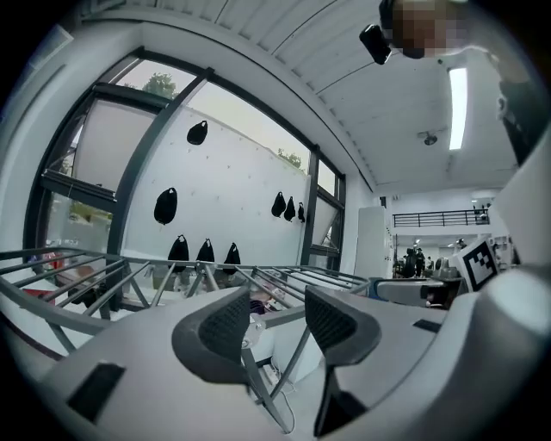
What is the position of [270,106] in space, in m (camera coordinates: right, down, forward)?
(-0.085, -1.370, 1.255)

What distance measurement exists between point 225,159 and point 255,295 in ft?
4.20

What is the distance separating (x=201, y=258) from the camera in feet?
2.70

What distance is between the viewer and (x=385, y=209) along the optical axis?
5.447 ft

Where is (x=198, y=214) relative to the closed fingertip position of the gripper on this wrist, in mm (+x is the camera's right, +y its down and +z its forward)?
(-590, -107, 760)

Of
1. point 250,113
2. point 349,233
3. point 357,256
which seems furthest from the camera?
point 349,233

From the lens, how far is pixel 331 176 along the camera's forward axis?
2167 millimetres

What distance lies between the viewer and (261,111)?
1.26 metres

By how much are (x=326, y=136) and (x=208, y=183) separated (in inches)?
65.21

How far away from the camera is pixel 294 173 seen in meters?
1.50

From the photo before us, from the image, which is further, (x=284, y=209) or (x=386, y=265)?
(x=386, y=265)

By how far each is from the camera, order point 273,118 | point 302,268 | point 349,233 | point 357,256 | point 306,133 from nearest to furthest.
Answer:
point 302,268, point 273,118, point 306,133, point 357,256, point 349,233

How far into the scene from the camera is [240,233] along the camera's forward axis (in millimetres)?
1074

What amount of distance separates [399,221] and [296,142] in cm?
721.1

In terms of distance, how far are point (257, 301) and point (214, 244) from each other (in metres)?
0.63

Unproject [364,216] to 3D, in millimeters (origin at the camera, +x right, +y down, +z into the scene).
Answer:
(1366, -74, 1837)

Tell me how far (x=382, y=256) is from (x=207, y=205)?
214.5cm

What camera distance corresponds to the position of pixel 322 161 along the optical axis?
1970mm

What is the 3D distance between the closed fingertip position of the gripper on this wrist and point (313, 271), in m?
0.67

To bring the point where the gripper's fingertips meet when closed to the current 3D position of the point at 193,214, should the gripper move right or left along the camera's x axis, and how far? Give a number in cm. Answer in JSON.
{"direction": "left", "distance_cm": 62.0}

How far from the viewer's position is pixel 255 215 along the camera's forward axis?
1.17m

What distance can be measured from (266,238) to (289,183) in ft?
2.20

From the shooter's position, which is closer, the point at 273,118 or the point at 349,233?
the point at 273,118

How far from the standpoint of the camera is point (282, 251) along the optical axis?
1.35 metres

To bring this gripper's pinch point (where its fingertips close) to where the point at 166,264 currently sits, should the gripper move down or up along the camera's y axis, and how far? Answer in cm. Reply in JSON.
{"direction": "down", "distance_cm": 11.9}

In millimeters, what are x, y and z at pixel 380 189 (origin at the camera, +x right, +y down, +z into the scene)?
(2490, -767, 2661)

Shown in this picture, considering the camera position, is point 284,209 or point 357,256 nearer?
point 284,209
